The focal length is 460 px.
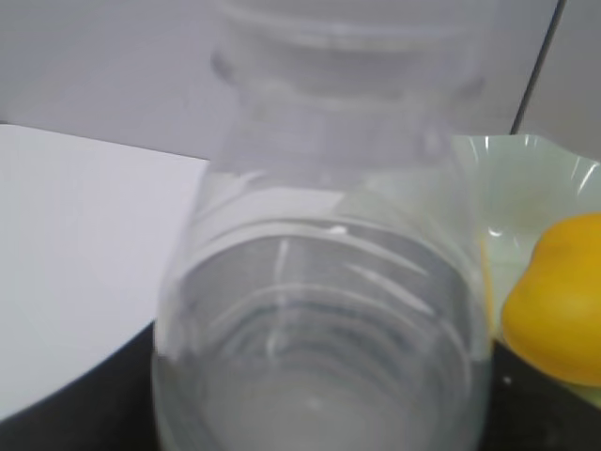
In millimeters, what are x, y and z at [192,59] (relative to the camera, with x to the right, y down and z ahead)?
(-72, -99, 310)

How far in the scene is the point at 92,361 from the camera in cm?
18.8

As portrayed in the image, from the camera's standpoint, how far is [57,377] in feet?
0.593

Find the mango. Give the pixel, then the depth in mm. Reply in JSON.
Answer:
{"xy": [559, 300], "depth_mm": 179}

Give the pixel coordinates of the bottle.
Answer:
(320,310)

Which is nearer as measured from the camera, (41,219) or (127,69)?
(41,219)

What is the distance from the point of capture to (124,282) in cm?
22.6

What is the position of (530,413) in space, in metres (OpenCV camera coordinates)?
(0.035, 0.031, 0.070)

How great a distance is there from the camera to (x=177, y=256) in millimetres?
247

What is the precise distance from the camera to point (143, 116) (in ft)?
1.133

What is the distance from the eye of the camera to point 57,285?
22.0 cm

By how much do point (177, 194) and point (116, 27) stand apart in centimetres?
11.7

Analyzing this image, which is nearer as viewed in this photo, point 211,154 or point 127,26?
point 127,26

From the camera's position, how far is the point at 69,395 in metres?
0.075

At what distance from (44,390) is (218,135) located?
0.210 metres

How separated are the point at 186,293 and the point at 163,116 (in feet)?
0.557

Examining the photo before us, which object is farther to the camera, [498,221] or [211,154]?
[211,154]

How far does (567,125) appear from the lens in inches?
11.42

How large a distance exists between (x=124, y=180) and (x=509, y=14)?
26.0 centimetres
